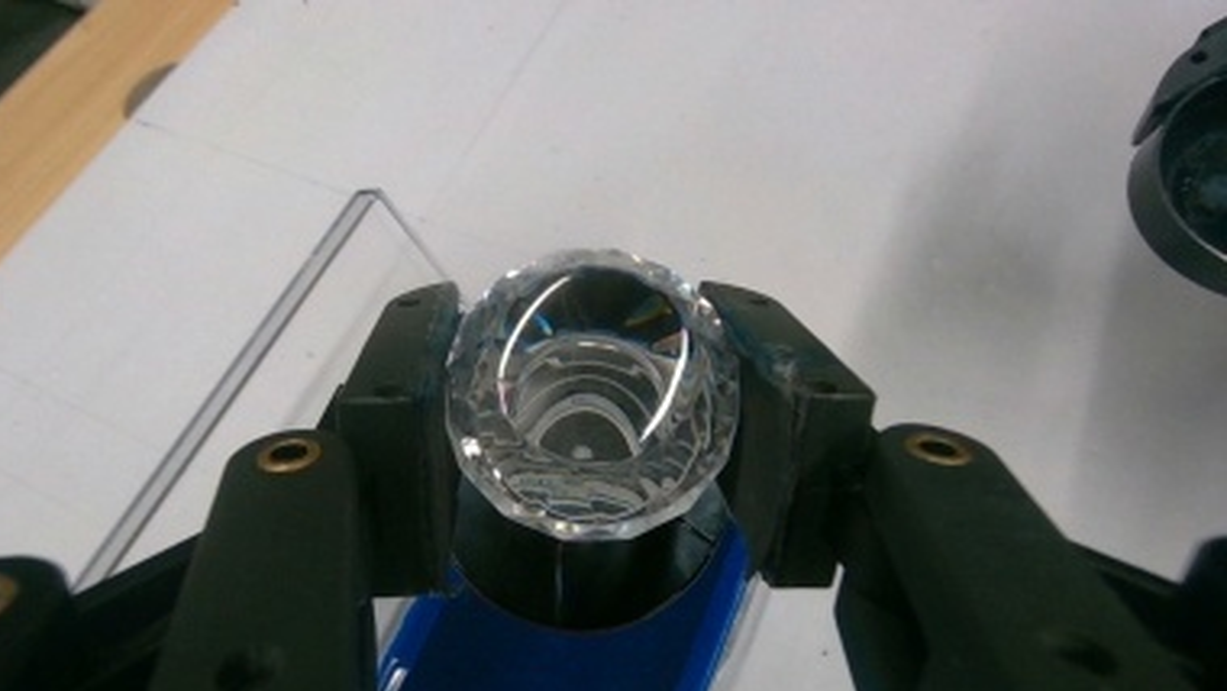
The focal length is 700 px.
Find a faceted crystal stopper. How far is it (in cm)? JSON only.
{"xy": [592, 363], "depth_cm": 10.0}
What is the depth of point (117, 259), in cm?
27.6
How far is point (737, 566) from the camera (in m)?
0.20
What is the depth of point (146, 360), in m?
0.26
